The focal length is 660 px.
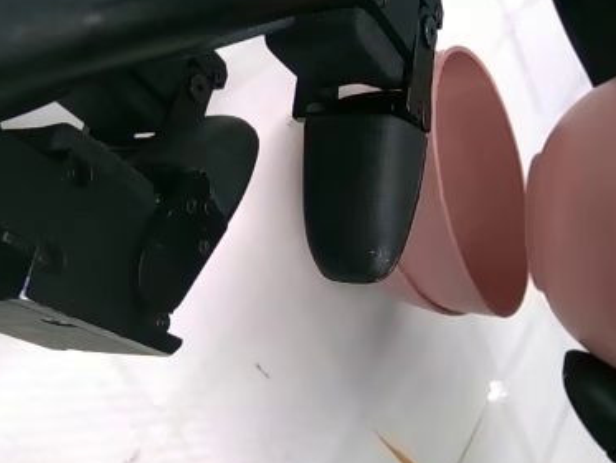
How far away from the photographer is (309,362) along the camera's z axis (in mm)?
306

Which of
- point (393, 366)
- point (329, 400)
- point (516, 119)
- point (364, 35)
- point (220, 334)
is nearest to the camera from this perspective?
point (364, 35)

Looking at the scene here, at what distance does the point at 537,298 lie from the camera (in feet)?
1.583

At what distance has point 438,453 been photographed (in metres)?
0.379

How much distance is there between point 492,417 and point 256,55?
27.9cm

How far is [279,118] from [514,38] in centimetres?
25.9

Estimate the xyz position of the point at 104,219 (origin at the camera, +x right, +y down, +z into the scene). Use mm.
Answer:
(-28, -2, 92)

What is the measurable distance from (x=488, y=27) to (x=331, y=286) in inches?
9.37

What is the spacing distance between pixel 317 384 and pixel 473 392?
143 mm

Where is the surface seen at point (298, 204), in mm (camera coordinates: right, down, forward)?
(-4, -13, 302)

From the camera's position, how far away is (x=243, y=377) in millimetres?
277

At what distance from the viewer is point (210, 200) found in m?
0.112

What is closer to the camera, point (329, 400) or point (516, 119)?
point (329, 400)

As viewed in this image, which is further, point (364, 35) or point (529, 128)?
point (529, 128)

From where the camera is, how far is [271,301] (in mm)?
290

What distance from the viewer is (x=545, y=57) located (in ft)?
1.671

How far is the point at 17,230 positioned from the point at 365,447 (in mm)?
282

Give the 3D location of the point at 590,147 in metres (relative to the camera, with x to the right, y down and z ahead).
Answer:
(0.094, -0.028, 0.211)

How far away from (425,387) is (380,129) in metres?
0.262

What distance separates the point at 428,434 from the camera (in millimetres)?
373

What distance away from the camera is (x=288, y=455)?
0.967 ft

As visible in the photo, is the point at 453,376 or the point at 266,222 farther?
the point at 453,376

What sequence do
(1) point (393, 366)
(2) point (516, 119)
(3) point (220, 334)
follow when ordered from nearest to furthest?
1. (3) point (220, 334)
2. (1) point (393, 366)
3. (2) point (516, 119)
